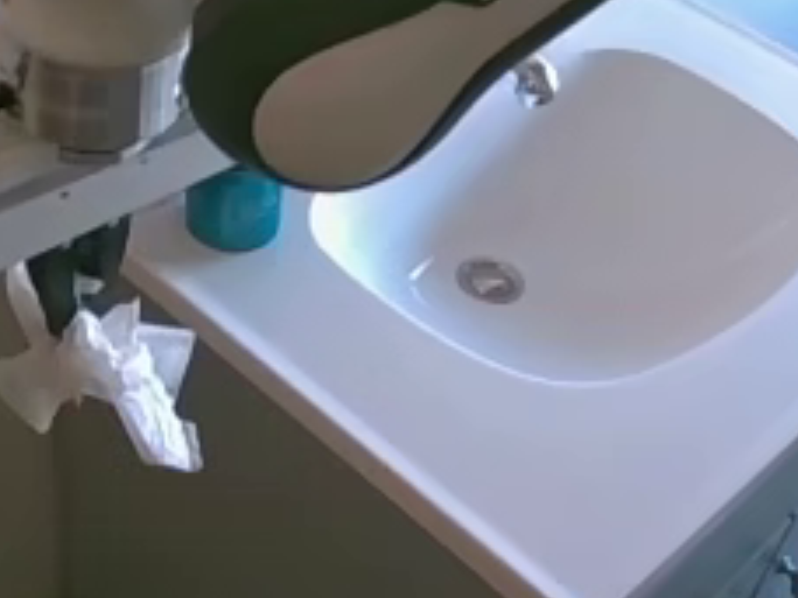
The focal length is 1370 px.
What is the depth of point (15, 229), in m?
0.63
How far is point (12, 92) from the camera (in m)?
0.59
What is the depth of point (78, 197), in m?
0.65
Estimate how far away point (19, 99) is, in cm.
58.8
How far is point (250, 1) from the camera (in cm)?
47.6
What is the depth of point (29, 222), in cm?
63.5
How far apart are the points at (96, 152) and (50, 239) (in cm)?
6.1
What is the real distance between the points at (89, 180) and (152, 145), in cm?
3.8
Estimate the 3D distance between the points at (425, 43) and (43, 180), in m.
0.23
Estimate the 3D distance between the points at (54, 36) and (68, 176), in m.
0.09
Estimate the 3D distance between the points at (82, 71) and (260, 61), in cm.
12.3
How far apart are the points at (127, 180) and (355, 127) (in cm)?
21.0
